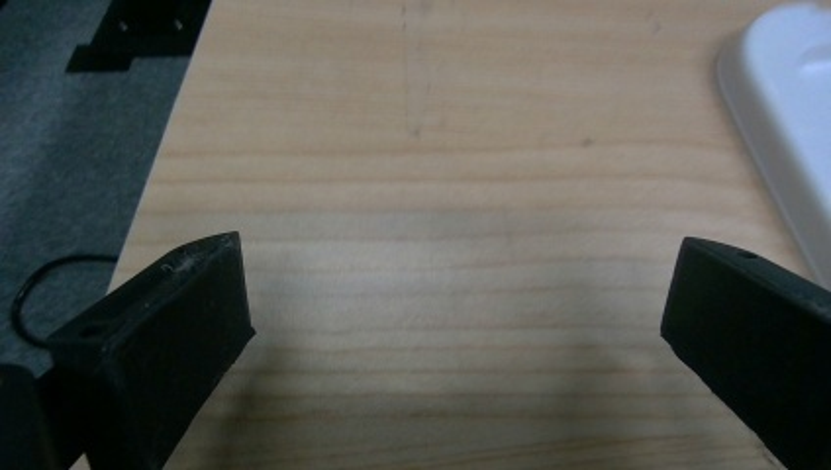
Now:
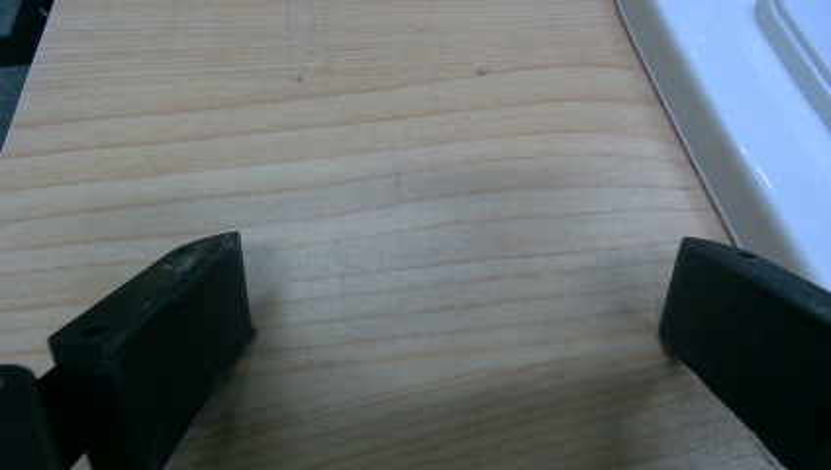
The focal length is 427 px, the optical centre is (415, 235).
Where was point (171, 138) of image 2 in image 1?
[298, 178]
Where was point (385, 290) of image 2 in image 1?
[498, 347]
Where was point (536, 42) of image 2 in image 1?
[639, 116]
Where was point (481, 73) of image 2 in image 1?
[586, 143]
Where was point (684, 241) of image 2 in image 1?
on the gripper
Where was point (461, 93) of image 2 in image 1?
[568, 160]
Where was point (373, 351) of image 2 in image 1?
[486, 405]
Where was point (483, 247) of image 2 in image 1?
[591, 314]
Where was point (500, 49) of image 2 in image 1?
[605, 121]
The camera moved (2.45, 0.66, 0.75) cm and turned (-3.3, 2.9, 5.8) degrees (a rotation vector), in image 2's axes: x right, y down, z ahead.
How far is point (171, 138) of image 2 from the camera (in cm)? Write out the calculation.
In image 1: (298, 178)
Lens distortion: small
Corrected for the turn = (298, 178) rotated by (3.3, -2.9, -5.8) degrees = (267, 165)
Parallax in x = 267 - 171 = 96 px
Pixels from centre = 267 - 415 = -148 px
Depth = (focal length · move right - pixels from centre · move ahead) / parallax = (427 · 2.45 - (-148) · 0.75) / 96 = (1046.15 - (-111)) / 96 = 1157.15 / 96 = 12.1 cm
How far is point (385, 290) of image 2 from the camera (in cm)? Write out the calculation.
In image 1: (498, 347)
Lens distortion: small
Corrected for the turn = (498, 347) rotated by (3.3, -2.9, -5.8) degrees = (484, 313)
Parallax in x = 484 - 385 = 99 px
Pixels from centre = 484 - 415 = 69 px
Depth = (focal length · move right - pixels from centre · move ahead) / parallax = (427 · 2.45 - 69 · 0.75) / 99 = (1046.15 - 51.75) / 99 = 994.4 / 99 = 10.0 cm
